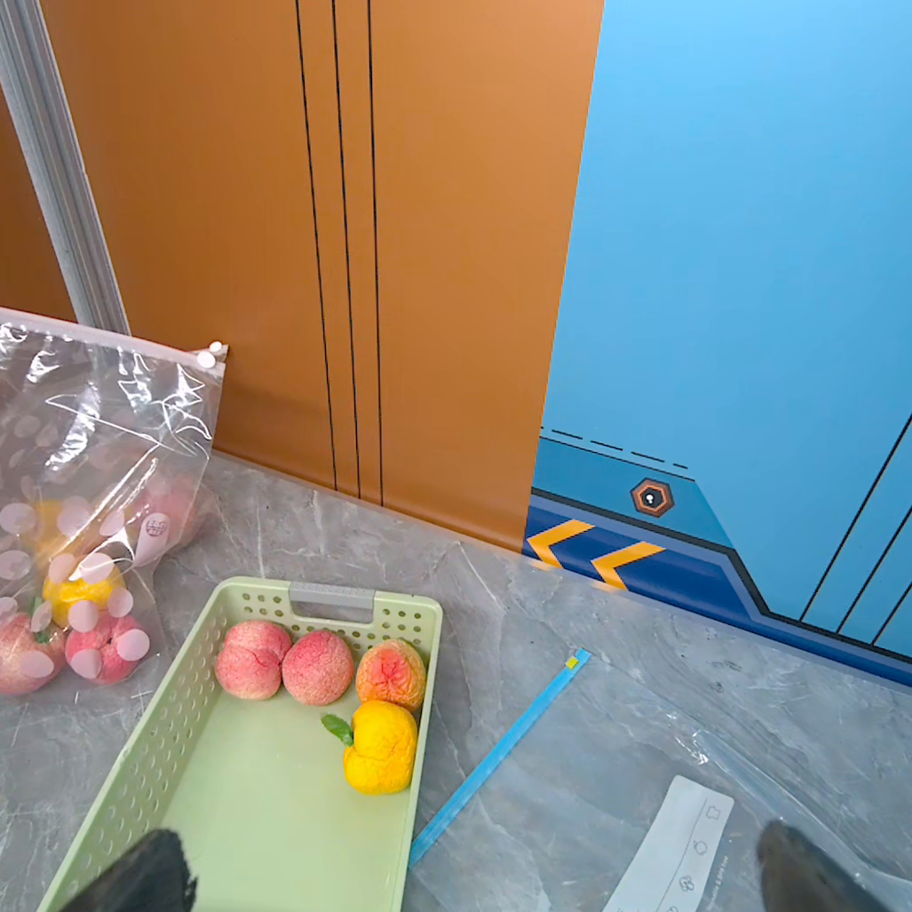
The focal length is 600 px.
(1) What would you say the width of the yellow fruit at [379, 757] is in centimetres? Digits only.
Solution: 5.1
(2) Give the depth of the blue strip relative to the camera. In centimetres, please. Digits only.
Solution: 62.4
